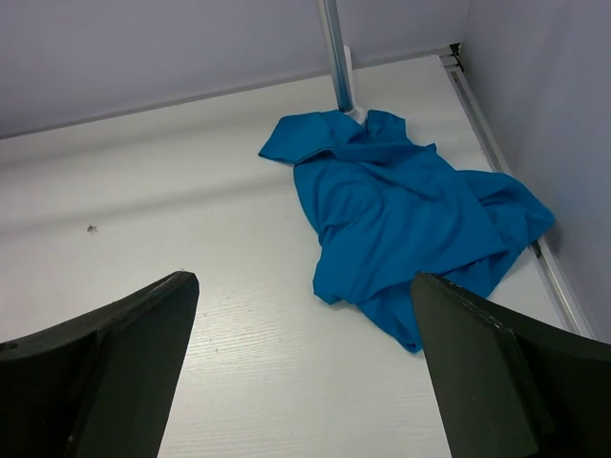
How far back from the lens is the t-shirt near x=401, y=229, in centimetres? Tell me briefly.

Approximately 46.1 centimetres.

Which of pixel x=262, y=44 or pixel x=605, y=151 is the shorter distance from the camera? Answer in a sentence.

That's pixel x=605, y=151.

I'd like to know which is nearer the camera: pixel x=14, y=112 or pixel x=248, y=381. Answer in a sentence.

It looks like pixel x=248, y=381 is nearer.

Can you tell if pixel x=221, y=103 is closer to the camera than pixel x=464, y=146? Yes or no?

No

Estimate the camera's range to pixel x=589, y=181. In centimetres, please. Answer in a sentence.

The camera is 41.9 centimetres from pixel x=589, y=181.

